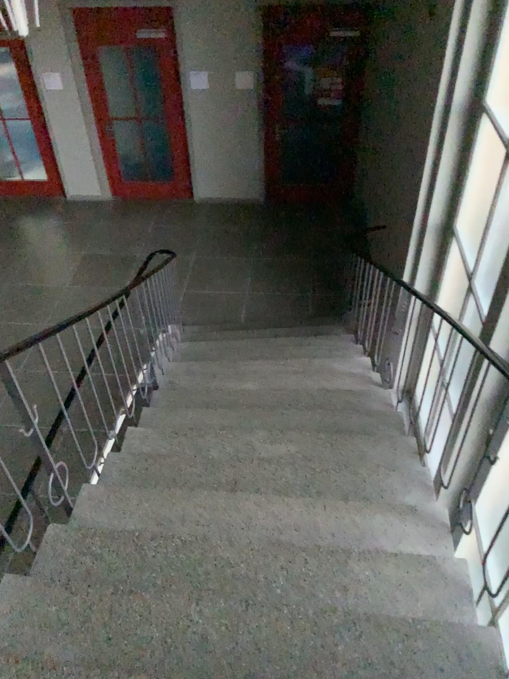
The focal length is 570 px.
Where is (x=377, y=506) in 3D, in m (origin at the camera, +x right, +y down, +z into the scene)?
(0.55, 0.74, 2.56)

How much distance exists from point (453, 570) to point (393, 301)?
6.80 feet

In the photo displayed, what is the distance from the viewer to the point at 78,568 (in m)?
2.05

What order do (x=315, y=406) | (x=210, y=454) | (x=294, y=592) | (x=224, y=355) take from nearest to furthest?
(x=294, y=592) → (x=210, y=454) → (x=315, y=406) → (x=224, y=355)

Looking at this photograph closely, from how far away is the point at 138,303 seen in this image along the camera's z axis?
3.74 meters

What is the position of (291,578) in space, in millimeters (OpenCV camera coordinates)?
(133, 862, 2063)

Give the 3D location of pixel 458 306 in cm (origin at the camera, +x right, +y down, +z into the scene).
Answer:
(128, -21, 358)

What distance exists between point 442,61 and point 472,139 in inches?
20.0

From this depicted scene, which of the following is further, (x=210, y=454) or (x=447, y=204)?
(x=447, y=204)

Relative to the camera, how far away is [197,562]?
2.13 meters

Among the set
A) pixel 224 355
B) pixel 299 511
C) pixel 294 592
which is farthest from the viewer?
pixel 224 355

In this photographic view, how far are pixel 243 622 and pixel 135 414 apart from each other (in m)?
1.87

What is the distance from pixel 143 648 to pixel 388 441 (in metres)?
1.89

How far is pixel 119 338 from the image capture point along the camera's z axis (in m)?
3.24

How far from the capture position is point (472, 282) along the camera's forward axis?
3436 mm

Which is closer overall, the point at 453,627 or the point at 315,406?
the point at 453,627

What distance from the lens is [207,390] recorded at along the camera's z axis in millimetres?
3957

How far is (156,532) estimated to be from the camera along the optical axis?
2.31m

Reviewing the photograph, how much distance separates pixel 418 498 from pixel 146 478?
1.28 metres

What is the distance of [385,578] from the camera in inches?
81.7

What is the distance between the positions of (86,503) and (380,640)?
1359 millimetres

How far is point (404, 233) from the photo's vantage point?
4910 mm
